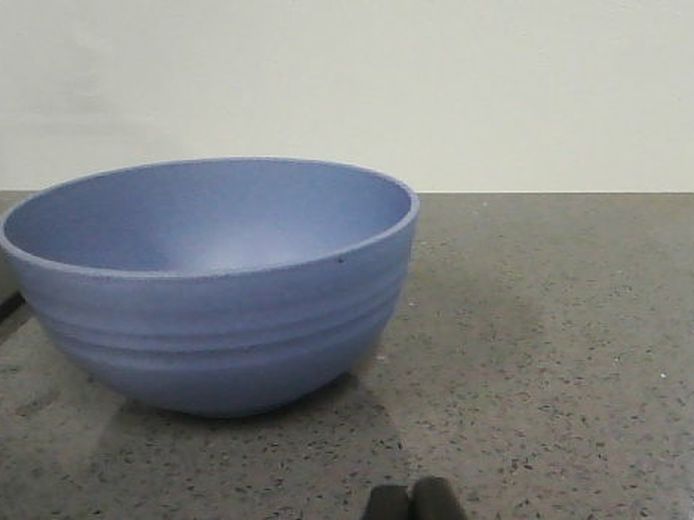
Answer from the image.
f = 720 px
From where the picture was taken, the light-blue bowl at (218, 288) is about 20.9 cm away.
The width of the light-blue bowl at (218, 288) is 12.1 cm.
